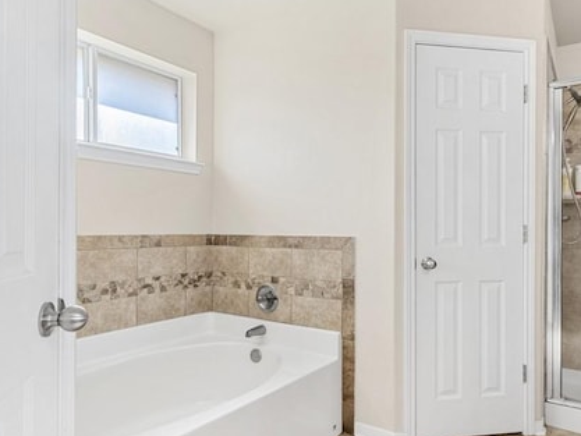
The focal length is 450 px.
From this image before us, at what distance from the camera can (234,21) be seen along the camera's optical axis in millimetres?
2854

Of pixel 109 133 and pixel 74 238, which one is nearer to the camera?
pixel 74 238

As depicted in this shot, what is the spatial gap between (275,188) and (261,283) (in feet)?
1.89

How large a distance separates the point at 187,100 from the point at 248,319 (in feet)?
4.70

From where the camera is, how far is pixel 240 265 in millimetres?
2833

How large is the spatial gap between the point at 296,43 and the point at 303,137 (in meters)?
0.53

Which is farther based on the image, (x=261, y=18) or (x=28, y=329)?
(x=261, y=18)

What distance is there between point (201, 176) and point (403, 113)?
132 cm

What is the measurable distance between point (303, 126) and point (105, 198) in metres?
1.13

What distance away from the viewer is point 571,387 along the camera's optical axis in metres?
2.47

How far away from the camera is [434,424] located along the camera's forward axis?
7.29 feet

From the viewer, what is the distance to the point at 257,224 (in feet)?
9.12

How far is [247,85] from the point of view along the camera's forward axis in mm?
2861

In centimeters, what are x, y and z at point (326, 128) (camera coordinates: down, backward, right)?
(-49, -252, 20)

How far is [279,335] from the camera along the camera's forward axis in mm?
2580

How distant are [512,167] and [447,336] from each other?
3.06 feet

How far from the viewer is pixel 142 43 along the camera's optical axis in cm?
262

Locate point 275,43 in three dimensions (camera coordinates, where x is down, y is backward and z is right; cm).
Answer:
(-102, -274, -9)

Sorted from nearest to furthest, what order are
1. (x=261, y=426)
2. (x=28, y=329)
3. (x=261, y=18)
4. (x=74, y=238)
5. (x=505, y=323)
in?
(x=28, y=329)
(x=74, y=238)
(x=261, y=426)
(x=505, y=323)
(x=261, y=18)

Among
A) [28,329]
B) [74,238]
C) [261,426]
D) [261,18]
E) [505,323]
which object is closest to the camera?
[28,329]

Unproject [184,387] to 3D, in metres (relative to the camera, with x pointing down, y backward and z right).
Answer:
(0.95, -2.48, -0.59)

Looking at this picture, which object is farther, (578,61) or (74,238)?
(578,61)

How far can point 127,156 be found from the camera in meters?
2.46
